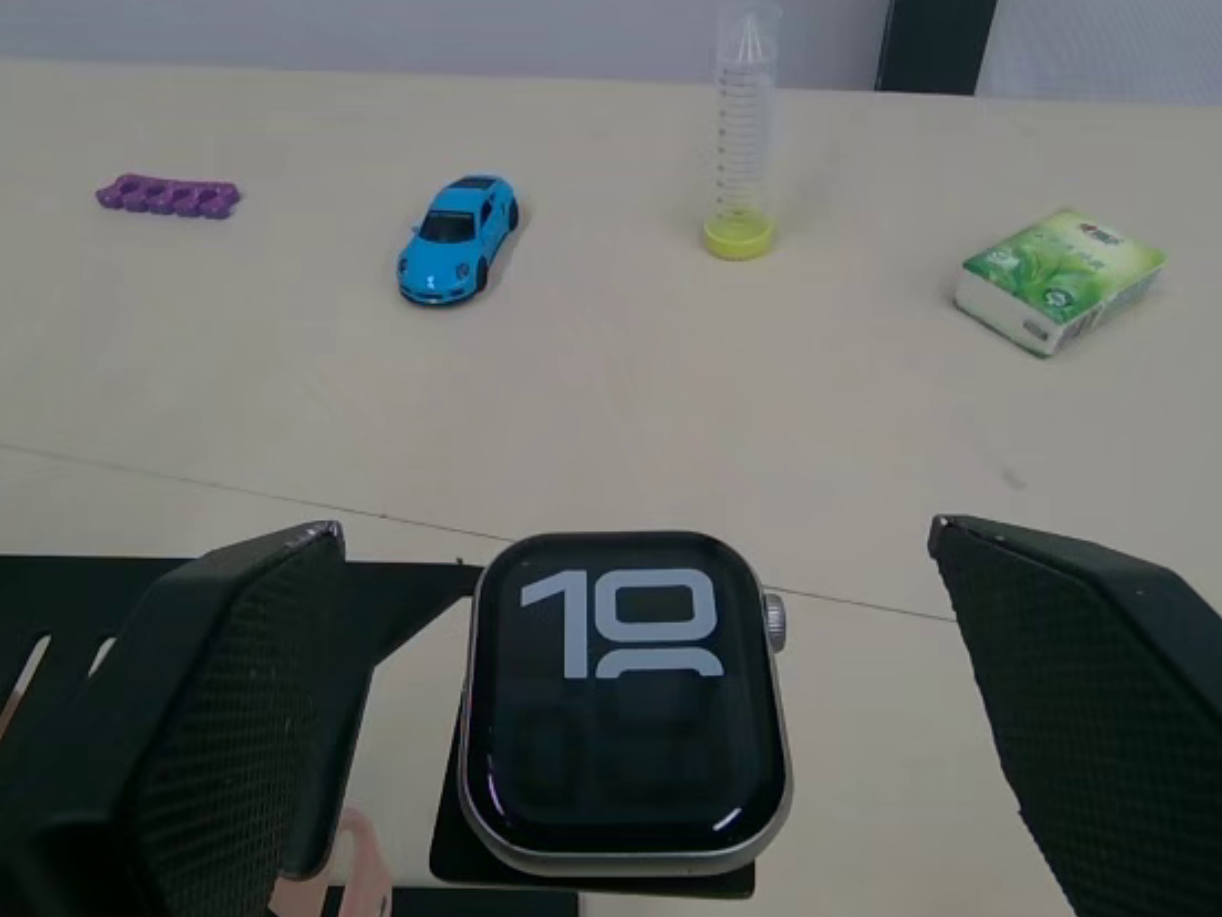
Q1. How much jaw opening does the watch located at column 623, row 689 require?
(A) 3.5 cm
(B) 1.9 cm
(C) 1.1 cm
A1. (A) 3.5 cm

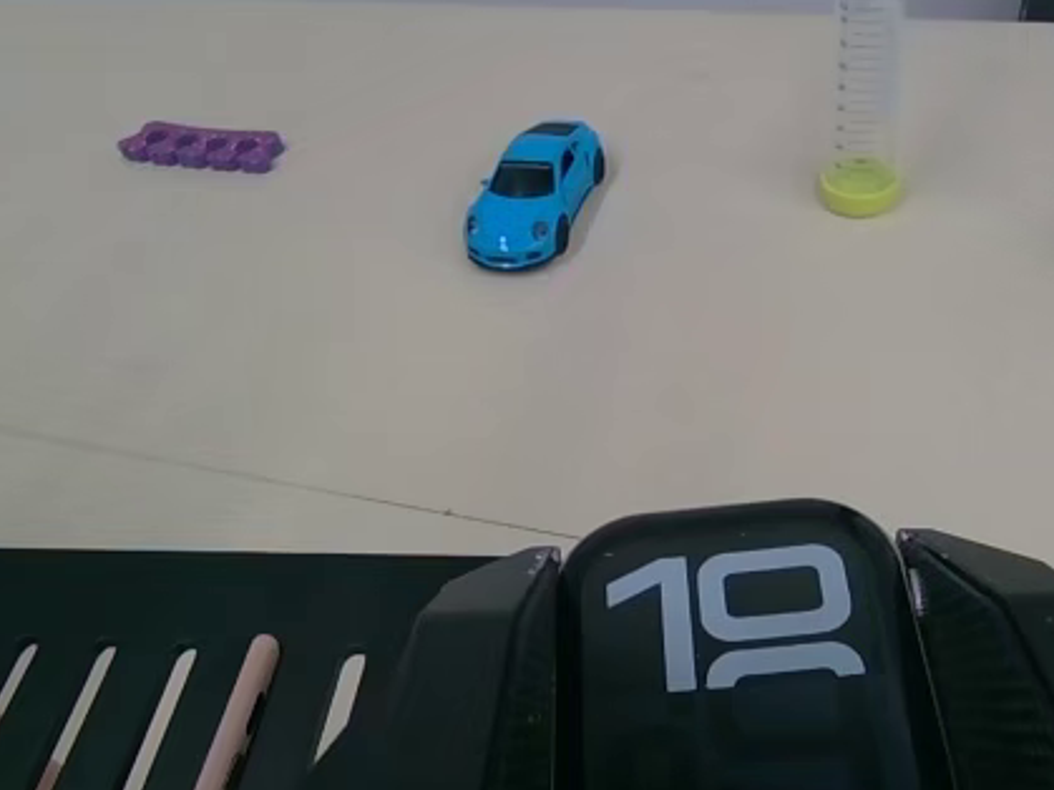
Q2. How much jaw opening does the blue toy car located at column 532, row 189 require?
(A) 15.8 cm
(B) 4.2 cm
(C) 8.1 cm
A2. (B) 4.2 cm

